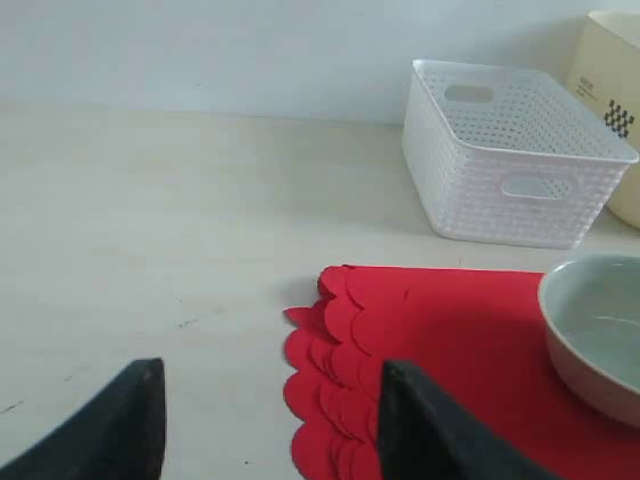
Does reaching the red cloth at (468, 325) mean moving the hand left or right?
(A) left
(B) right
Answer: (B) right
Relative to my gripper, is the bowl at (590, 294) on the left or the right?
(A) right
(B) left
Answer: (A) right
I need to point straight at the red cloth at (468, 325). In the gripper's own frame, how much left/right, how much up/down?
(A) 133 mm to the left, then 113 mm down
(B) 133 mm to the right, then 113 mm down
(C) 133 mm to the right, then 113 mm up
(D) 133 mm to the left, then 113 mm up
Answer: (B) 133 mm to the right, then 113 mm down
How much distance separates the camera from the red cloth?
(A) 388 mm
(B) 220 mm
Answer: (A) 388 mm
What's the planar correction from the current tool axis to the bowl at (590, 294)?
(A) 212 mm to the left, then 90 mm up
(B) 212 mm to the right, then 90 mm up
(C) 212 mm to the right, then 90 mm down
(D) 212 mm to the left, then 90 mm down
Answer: (C) 212 mm to the right, then 90 mm down
